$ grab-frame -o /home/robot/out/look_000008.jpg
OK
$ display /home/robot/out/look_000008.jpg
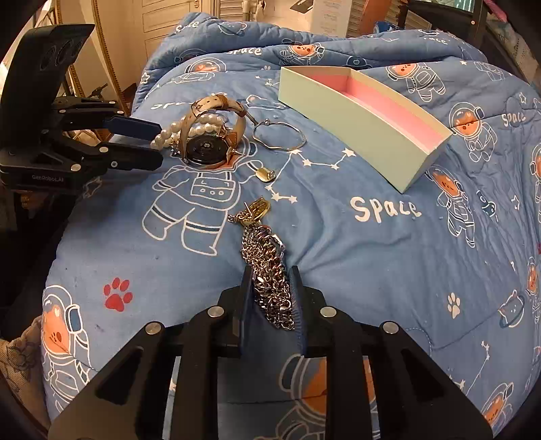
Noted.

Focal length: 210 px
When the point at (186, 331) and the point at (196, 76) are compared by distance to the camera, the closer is the point at (186, 331).
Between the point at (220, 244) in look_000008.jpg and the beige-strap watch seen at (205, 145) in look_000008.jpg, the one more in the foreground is the point at (220, 244) in look_000008.jpg.
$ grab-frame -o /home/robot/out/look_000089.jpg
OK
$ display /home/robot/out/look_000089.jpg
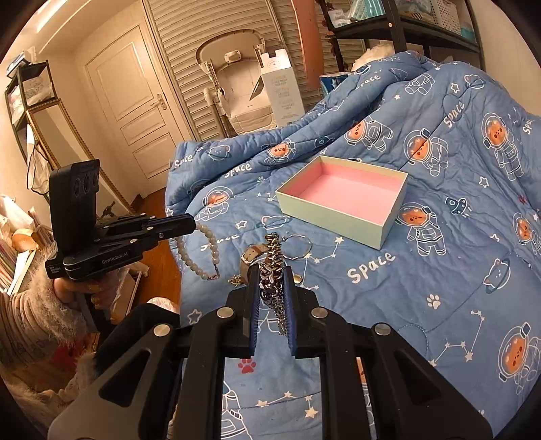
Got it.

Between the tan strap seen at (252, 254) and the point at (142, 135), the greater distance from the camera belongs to the point at (142, 135).
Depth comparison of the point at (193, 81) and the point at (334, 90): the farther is the point at (193, 81).
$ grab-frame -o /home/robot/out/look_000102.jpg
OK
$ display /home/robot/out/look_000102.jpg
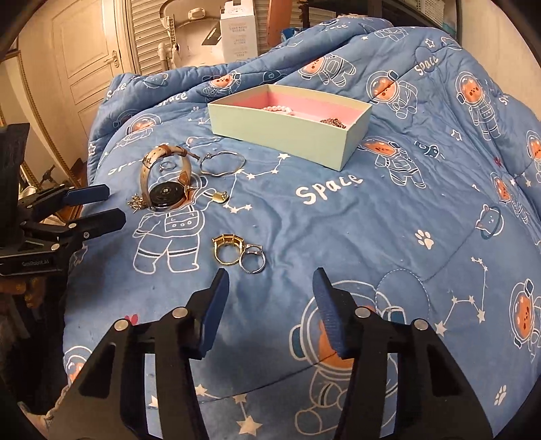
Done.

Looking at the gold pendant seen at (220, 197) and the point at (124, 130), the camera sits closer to the gold pendant seen at (220, 197).
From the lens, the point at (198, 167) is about twenty-two centimetres away.
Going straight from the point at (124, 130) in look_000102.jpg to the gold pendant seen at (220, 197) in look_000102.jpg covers thirty-one centimetres.
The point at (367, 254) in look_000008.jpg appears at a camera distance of thirteen centimetres.
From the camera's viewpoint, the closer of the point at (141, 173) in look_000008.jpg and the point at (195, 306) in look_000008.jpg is the point at (195, 306) in look_000008.jpg.
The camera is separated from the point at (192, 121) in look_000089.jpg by one hundred forty-three centimetres.
